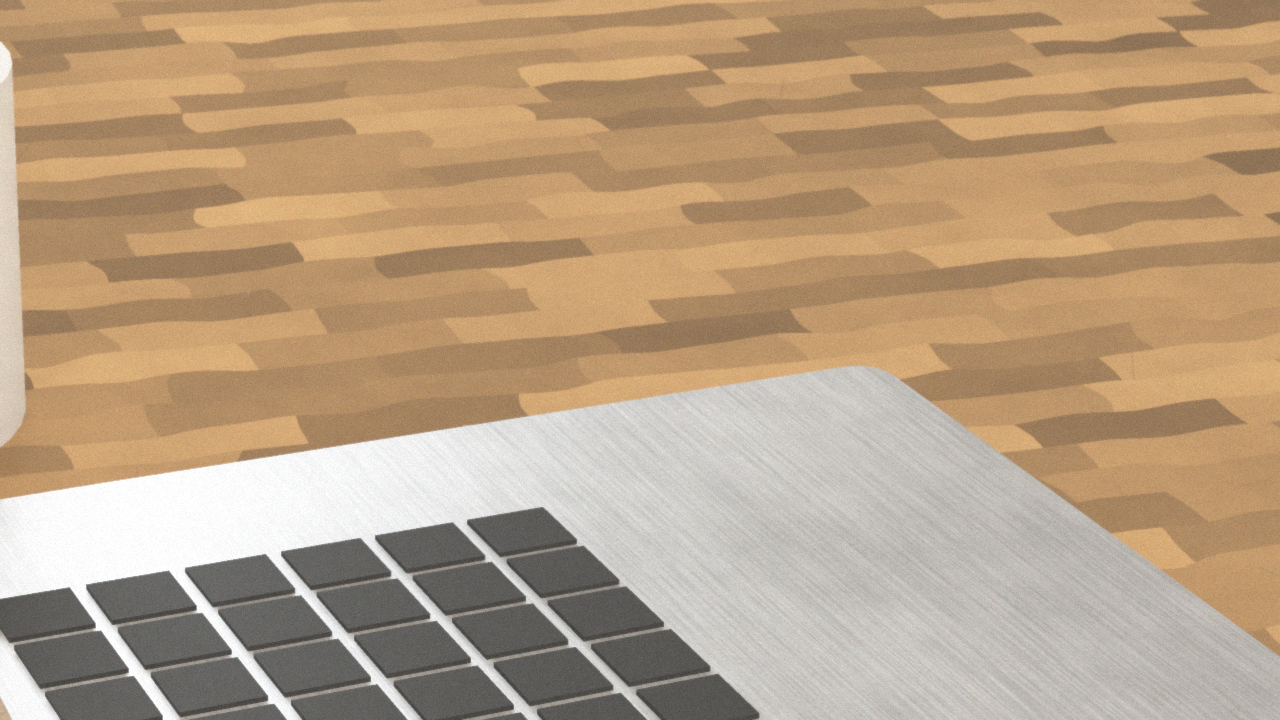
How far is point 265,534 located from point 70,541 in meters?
0.037

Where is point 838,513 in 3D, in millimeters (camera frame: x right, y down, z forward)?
(39, 30, 686)

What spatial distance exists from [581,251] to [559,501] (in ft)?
0.568

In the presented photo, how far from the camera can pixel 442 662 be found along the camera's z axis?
620 mm

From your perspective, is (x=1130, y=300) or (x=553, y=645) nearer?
(x=553, y=645)

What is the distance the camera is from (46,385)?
0.764m

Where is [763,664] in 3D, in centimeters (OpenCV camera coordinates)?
(2.2, 5.4, 62.5)

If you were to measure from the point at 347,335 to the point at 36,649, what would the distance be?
0.190 meters

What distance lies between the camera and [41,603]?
2.090 feet

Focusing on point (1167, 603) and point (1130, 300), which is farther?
point (1130, 300)

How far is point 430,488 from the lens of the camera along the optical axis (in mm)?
691

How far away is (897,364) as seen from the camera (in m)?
0.790

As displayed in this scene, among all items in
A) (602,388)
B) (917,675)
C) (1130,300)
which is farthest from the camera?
(1130,300)

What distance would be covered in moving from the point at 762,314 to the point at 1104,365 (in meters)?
0.081

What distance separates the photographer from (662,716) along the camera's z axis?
604mm

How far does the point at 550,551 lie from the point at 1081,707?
109 millimetres

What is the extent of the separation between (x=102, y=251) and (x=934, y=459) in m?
0.234

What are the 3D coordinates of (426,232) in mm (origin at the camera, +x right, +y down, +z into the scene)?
(-52, -31, 861)

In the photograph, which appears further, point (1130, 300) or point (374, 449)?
point (1130, 300)

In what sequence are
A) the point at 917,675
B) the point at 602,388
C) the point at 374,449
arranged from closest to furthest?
the point at 917,675 < the point at 374,449 < the point at 602,388

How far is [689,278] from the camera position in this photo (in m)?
0.837

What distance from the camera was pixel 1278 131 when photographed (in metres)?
0.954

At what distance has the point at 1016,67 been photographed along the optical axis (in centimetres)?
100.1
